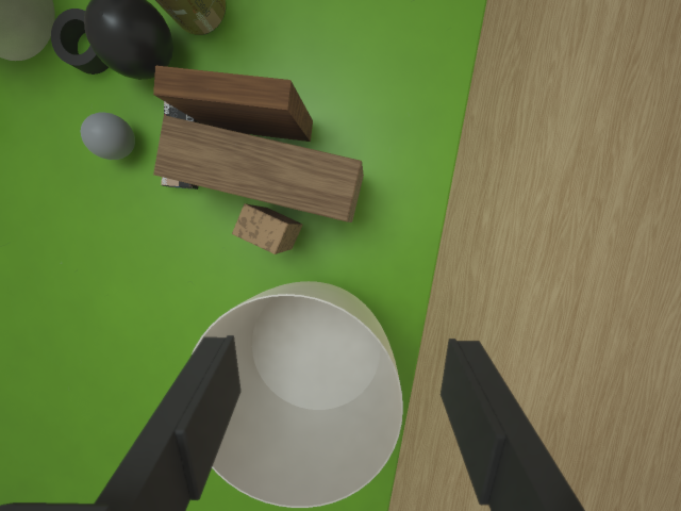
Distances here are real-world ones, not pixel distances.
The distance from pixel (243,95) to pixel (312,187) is 8.0 cm.
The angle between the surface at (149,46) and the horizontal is 66°.
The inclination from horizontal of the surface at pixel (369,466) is 90°.
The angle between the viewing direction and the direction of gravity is 7°.
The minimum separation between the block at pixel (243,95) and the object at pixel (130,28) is 4.5 cm.
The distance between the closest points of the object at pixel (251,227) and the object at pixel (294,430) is 2.6 cm.
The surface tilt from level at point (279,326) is 0°.
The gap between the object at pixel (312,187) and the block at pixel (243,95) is 0.9 cm.
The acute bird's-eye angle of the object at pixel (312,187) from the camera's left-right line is 14°.
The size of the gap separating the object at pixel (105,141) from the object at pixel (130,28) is 3.6 cm.
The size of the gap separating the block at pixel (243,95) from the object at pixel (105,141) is 7.1 cm.
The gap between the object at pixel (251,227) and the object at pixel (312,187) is 0.5 cm.
